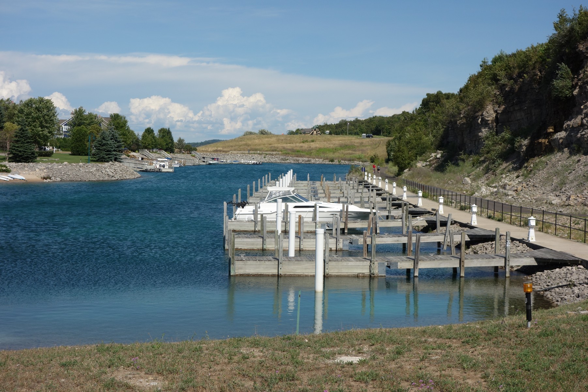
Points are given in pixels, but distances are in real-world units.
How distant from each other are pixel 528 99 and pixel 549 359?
47.3 metres

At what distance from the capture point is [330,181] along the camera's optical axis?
243 ft

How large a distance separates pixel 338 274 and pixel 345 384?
1348 centimetres

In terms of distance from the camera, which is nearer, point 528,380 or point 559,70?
point 528,380

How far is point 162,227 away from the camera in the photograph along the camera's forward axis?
132 feet

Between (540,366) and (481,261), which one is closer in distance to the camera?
(540,366)

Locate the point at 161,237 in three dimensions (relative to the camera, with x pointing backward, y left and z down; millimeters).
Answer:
(-35781, 8202, 2569)

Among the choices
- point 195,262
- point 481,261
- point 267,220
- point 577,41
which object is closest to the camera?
point 481,261

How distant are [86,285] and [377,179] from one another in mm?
51261

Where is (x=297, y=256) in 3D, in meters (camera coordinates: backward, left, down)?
(-22.84, -0.14, 2.40)

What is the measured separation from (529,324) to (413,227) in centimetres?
2413

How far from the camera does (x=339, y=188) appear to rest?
55.5 m

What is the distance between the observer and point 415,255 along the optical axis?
71.6 ft

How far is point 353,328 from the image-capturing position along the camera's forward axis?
14.8 m

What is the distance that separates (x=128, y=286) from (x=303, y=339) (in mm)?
12303

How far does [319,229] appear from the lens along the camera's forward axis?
732 inches

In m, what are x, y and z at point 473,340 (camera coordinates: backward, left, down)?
(-10.92, -3.40, 2.74)

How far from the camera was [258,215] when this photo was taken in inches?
1366

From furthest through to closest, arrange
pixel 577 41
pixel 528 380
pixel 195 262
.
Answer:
1. pixel 577 41
2. pixel 195 262
3. pixel 528 380

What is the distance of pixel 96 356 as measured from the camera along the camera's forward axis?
35.2ft

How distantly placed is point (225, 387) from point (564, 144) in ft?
126

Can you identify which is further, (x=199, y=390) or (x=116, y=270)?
(x=116, y=270)

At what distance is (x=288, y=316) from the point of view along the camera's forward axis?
1731 cm
